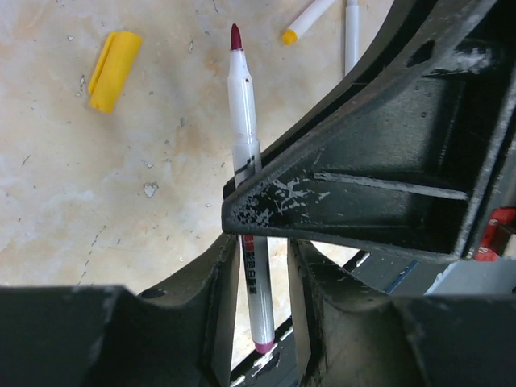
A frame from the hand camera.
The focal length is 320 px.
Question: If this image were displayed mirrored, would the yellow cap near [122, 44] show up on the left or right half?
Answer: Right

Question: If someone looked at this image through the back of the sheet, on which side of the yellow cap near [122, 44] would they see the magenta cap near [262, 348], right or left?
Answer: Left

